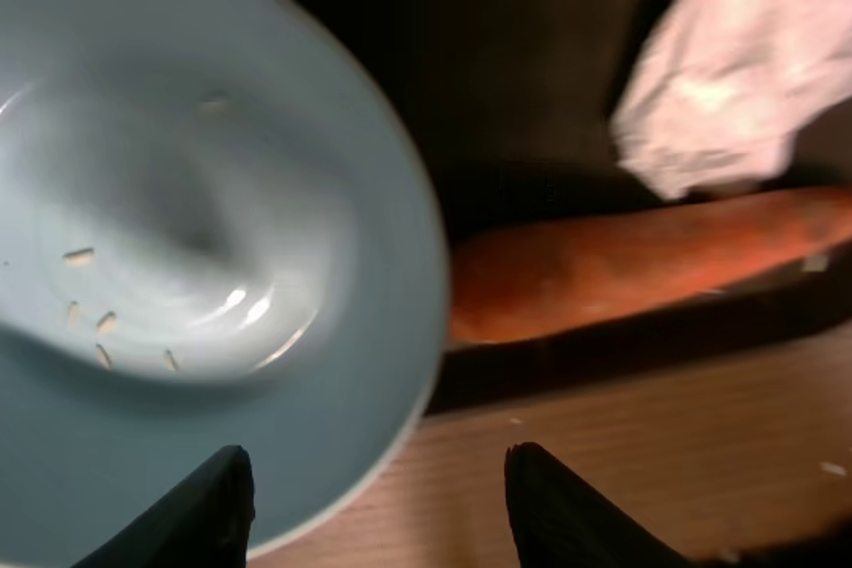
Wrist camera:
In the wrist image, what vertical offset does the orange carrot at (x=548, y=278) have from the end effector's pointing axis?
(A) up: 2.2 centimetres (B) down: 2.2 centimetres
A
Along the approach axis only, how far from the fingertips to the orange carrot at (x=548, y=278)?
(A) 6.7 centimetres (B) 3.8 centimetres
B
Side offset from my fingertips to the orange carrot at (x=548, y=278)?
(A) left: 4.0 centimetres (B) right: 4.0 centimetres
B
